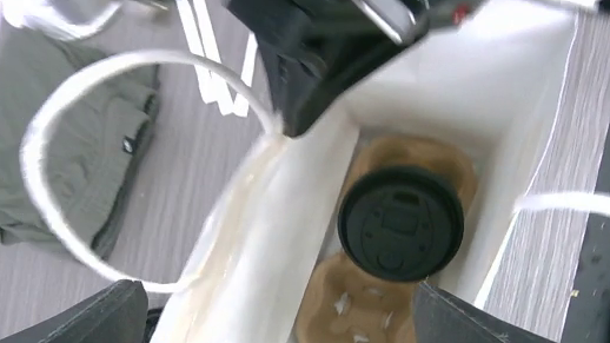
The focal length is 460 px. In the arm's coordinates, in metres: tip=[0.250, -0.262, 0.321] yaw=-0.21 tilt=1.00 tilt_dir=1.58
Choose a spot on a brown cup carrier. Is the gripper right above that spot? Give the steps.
Brown cup carrier: at (353, 323)
Going straight down, the gripper lands at: (379, 280)
Offset right in the picture ≈ -0.025 m
Offset up in the picture ≈ -0.041 m
Picture right, in the arm's axes = (cos(yaw), sin(yaw)) = (cos(-0.21), sin(-0.21)) = (0.978, -0.208)
Picture up, in the arm's axes = (-sin(yaw), cos(yaw)) = (0.208, 0.978)
Move = offset right * picture right + offset up * picture up = -0.025 * (0.978, -0.208) + (-0.041) * (0.208, 0.978) = (-0.033, -0.035) m
New position = tip + move = (0.250, -0.262) + (-0.033, -0.035) = (0.217, -0.297) m
Length of the move = sqrt((-0.033)^2 + (-0.035)^2) = 0.048 m
Lined up (within 0.02 m)? 0.048 >= 0.02, so no
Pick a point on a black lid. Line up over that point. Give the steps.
Black lid: at (400, 219)
Going straight down, the gripper lands at: (379, 280)
Offset right in the picture ≈ 0.024 m
Offset up in the picture ≈ 0.048 m
Picture right, in the arm's axes = (cos(yaw), sin(yaw)) = (cos(-0.21), sin(-0.21)) = (0.978, -0.208)
Picture up, in the arm's axes = (-sin(yaw), cos(yaw)) = (0.208, 0.978)
Move = offset right * picture right + offset up * picture up = 0.024 * (0.978, -0.208) + 0.048 * (0.208, 0.978) = (0.033, 0.042) m
New position = tip + move = (0.250, -0.262) + (0.033, 0.042) = (0.283, -0.220) m
Length of the move = sqrt(0.033^2 + 0.042^2) = 0.053 m
Lined up to begin with (within 0.02 m)? 0.053 >= 0.02, so no
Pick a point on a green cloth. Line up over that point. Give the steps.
Green cloth: at (103, 137)
Going straight down, the gripper lands at: (379, 280)
Offset right in the picture ≈ -0.283 m
Offset up in the picture ≈ 0.149 m
Picture right, in the arm's axes = (cos(yaw), sin(yaw)) = (cos(-0.21), sin(-0.21)) = (0.978, -0.208)
Picture up, in the arm's axes = (-sin(yaw), cos(yaw)) = (0.208, 0.978)
Move = offset right * picture right + offset up * picture up = -0.283 * (0.978, -0.208) + 0.149 * (0.208, 0.978) = (-0.246, 0.205) m
New position = tip + move = (0.250, -0.262) + (-0.246, 0.205) = (0.004, -0.057) m
Length of the move = sqrt((-0.246)^2 + 0.205^2) = 0.320 m
Lined up to begin with (within 0.02 m)? 0.320 >= 0.02, so no
